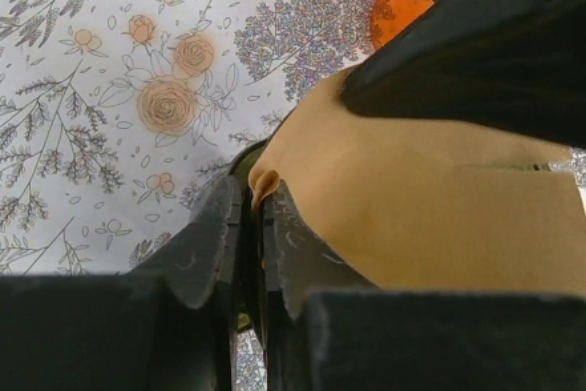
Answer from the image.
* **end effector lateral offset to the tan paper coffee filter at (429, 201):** Right 2.1 inches.
